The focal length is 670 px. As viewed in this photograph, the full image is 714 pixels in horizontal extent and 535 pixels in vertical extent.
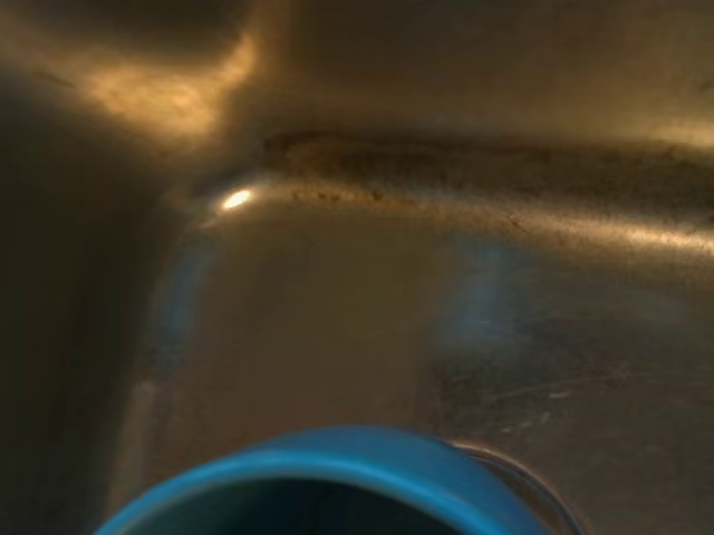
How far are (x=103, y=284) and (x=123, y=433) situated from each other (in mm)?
64

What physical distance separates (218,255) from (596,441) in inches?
6.71

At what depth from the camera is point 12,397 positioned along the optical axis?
0.26 meters

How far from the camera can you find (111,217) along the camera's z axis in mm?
283

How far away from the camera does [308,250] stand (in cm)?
28.3

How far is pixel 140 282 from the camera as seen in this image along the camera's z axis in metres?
0.29

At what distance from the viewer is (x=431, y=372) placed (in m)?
0.27

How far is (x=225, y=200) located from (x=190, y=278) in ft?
0.12

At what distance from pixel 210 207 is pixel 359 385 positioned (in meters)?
0.10

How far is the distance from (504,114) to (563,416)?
118mm

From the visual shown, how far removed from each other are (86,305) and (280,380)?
0.09 metres

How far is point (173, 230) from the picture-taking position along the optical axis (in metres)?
0.29

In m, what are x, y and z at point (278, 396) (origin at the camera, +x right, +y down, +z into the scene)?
(-0.037, 0.052, 0.279)

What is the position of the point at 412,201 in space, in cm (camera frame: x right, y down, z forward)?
(1.9, -2.9, 27.5)

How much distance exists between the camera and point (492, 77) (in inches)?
9.94

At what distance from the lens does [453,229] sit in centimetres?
26.9

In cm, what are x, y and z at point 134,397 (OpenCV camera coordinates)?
(-10.1, 5.5, 29.2)

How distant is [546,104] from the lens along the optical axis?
25.5cm
